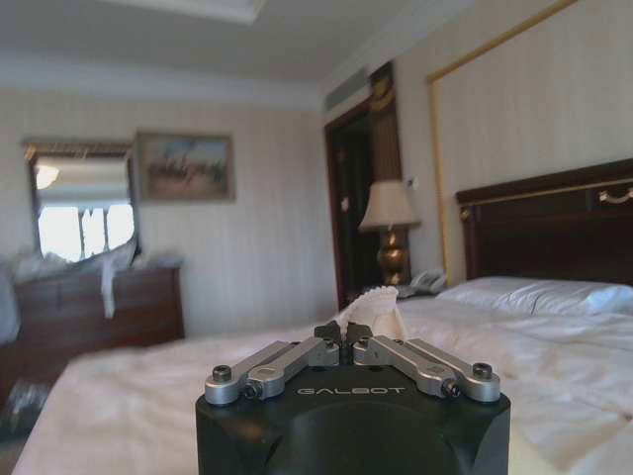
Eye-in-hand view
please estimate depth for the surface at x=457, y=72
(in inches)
94.2in from the camera.
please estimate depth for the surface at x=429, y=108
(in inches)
103.0in from the camera.
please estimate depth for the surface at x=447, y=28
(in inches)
95.6in from the camera.
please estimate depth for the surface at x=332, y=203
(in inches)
154.5in from the camera.
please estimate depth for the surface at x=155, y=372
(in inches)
48.0in from the camera.
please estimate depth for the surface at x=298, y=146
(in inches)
152.5in from the camera.
